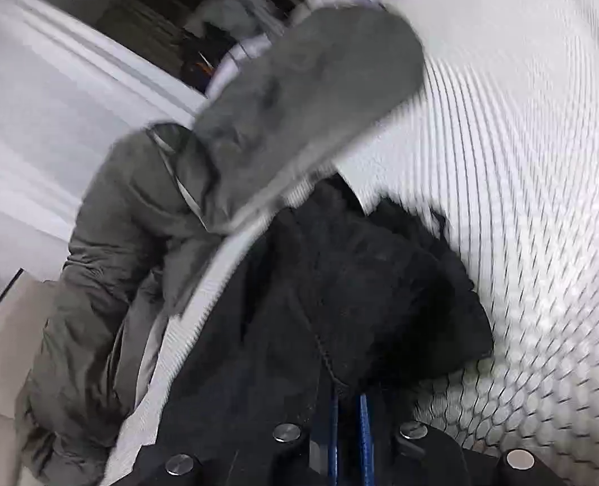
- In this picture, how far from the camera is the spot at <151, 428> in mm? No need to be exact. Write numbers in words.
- Five hundred eight millimetres.
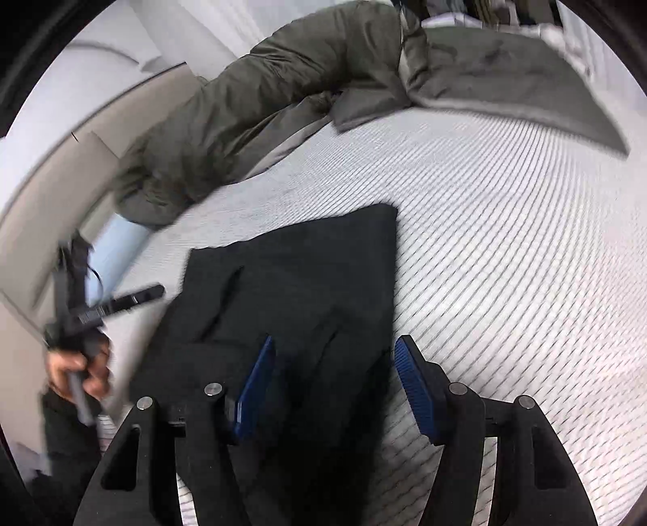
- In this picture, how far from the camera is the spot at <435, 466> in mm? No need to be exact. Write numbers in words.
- One hundred three millimetres.
